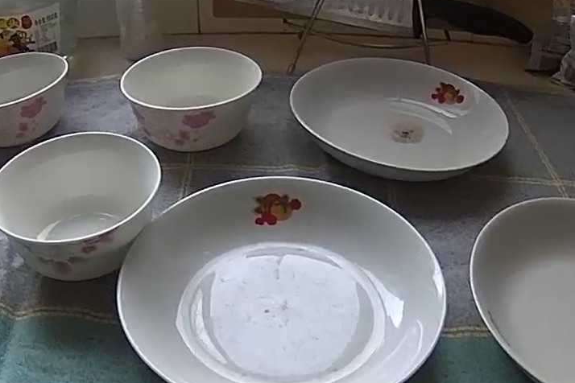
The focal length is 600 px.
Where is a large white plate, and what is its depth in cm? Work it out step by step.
Pixel: (283, 297)
Edges: (118, 286), (444, 308)
Apparent span = sqrt((444 - 118)**2 + (308 - 286)**2) = 327 px
Physical span ~ 18.1 cm
Distance = focal length * physical span / apparent span = 600 * 18.1 / 327 = 33.2 cm
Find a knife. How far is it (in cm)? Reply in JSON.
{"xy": [355, 3], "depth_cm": 54.3}
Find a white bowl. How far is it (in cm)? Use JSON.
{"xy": [73, 199], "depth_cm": 40.4}
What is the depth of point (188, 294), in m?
0.357
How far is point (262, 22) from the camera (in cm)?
65.6
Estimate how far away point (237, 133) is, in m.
0.479
